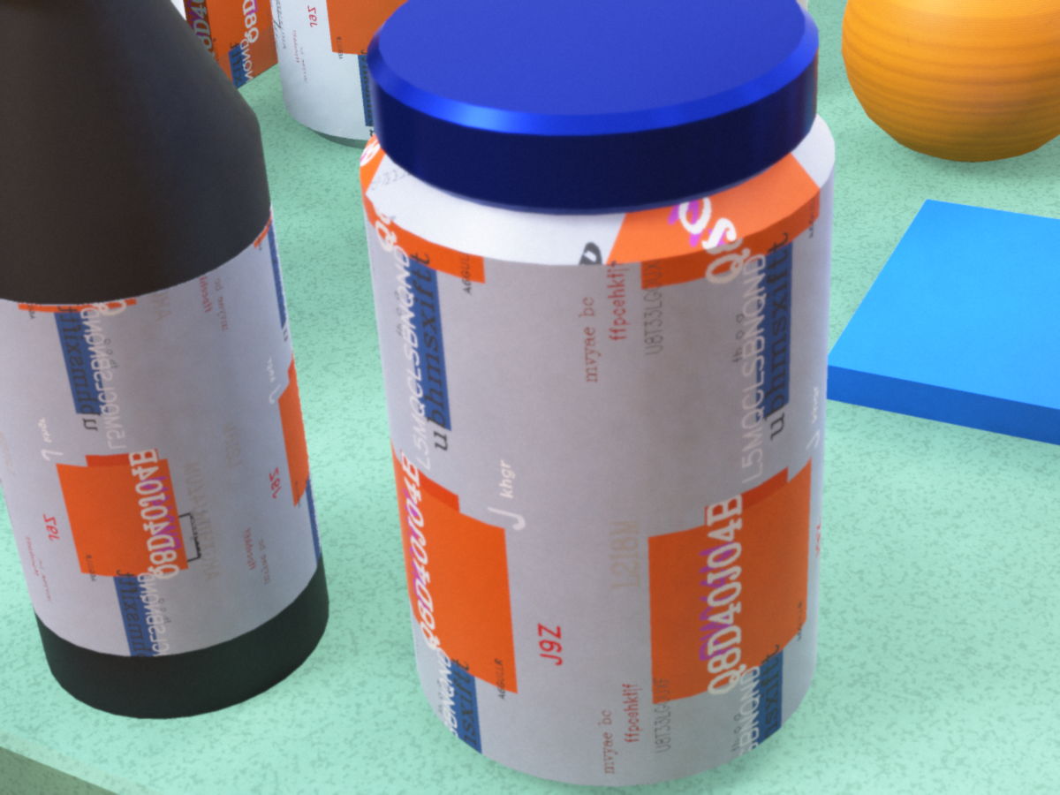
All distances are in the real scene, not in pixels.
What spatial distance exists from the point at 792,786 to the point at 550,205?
0.384 ft

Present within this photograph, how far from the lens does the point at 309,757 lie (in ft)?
1.069

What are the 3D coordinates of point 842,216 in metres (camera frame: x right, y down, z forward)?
(0.081, -0.047, 0.483)

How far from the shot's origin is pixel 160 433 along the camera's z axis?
0.998 ft

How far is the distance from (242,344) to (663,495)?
0.077 metres

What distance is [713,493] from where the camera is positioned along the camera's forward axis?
0.917ft

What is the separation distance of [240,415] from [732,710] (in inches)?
3.73

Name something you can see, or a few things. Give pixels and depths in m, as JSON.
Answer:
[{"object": "jar", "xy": [604, 370], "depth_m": 0.264}]

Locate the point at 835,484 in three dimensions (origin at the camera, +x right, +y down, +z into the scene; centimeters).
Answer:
(6.3, 1.8, 38.5)

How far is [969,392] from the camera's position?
1.296ft

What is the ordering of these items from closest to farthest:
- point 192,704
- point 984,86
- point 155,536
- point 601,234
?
point 601,234 → point 155,536 → point 192,704 → point 984,86

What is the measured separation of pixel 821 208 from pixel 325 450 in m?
0.164

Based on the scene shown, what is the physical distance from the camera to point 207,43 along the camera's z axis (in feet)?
1.836

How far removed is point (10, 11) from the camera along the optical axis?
0.279 m

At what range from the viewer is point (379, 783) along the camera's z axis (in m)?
0.319

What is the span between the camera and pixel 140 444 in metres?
0.304

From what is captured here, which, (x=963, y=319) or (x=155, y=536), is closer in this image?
(x=155, y=536)

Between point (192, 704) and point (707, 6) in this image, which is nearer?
point (707, 6)
